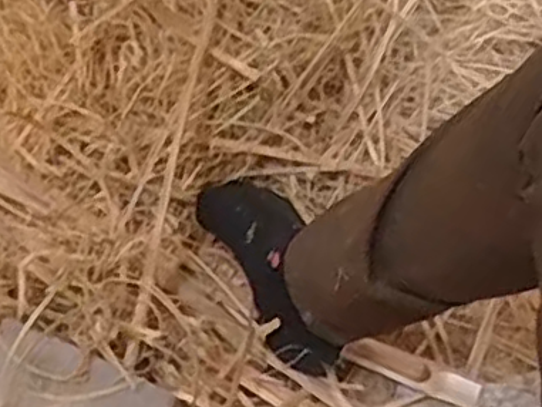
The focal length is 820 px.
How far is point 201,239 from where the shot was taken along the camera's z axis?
2.820 ft

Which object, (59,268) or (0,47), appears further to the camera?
(0,47)

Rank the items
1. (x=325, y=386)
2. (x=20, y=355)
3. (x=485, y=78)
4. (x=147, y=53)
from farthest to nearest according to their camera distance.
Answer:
1. (x=485, y=78)
2. (x=147, y=53)
3. (x=325, y=386)
4. (x=20, y=355)

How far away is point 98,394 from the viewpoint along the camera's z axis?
0.678 metres

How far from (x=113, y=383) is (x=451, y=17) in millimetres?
548

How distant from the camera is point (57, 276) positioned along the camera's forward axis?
713mm

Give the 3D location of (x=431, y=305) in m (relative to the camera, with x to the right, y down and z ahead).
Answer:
(0.123, 0.078, 0.640)

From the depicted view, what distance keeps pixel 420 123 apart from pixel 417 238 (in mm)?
323

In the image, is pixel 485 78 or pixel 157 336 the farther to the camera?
pixel 485 78

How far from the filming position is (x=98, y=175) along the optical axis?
83.4cm

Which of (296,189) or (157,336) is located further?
(296,189)

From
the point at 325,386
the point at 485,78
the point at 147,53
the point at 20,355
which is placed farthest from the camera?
the point at 485,78

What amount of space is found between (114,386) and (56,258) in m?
0.128

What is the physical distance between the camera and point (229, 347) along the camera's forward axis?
2.533 feet

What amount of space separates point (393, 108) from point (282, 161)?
0.465 ft

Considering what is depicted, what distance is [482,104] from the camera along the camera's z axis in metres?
0.546

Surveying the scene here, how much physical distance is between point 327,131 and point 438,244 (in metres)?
0.309

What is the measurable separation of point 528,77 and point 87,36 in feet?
1.570

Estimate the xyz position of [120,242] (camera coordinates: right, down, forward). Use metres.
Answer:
(-0.135, 0.035, 0.732)

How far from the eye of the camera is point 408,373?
0.803 metres

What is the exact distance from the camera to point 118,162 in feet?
2.758

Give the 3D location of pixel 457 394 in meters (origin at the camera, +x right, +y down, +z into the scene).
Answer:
(0.178, 0.183, 0.798)

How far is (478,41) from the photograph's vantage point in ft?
3.031
